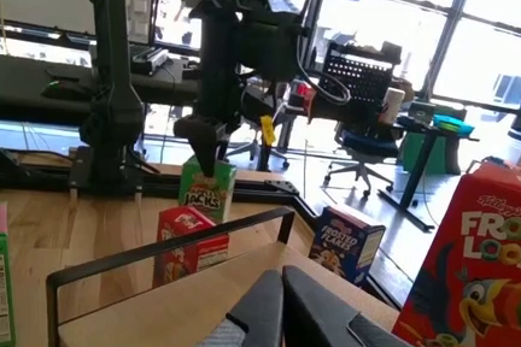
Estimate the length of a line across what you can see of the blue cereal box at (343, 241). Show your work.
Physical size: about 7.8 cm
Opposite edges: (317, 228), (372, 256)
Apparent size = sqrt((372 - 317)^2 + (256 - 228)^2) = 62 px
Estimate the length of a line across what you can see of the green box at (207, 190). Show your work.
Physical size: about 7.8 cm
Opposite edges: (180, 186), (231, 194)
Apparent size = sqrt((231 - 180)^2 + (194 - 186)^2) = 52 px
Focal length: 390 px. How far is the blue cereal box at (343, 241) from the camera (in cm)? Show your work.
Depth = focal length * physical size / apparent size = 390 * 7.8 / 62 = 49.1 cm
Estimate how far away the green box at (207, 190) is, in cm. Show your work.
Depth = focal length * physical size / apparent size = 390 * 7.8 / 52 = 58.5 cm
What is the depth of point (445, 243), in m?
0.201
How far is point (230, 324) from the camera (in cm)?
7.1
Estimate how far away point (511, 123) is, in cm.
476.3
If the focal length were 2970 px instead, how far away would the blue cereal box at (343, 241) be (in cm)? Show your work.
Depth = focal length * physical size / apparent size = 2970 * 7.8 / 62 = 373.6 cm
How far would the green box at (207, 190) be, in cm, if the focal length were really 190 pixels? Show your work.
Depth = focal length * physical size / apparent size = 190 * 7.8 / 52 = 28.5 cm
